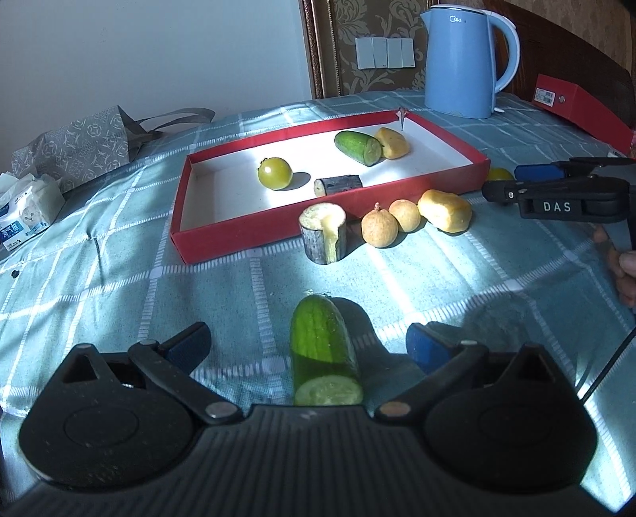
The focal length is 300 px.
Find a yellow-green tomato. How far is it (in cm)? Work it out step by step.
Location: (274, 171)
Edge pixels: (258, 173), (292, 173)
Apparent span = 292 - 258 = 34 px
True span ≈ 3.5 cm
Distance from the camera = focal length * true span / apparent span = 300 * 3.5 / 34 = 30.9 cm
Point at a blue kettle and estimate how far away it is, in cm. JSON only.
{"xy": [462, 85], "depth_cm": 44.2}
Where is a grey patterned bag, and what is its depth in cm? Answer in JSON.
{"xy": [84, 149], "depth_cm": 42.0}
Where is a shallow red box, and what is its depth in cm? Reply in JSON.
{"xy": [206, 228], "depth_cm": 21.9}
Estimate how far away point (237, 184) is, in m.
0.329
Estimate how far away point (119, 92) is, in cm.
59.1
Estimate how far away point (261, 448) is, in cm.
4.8
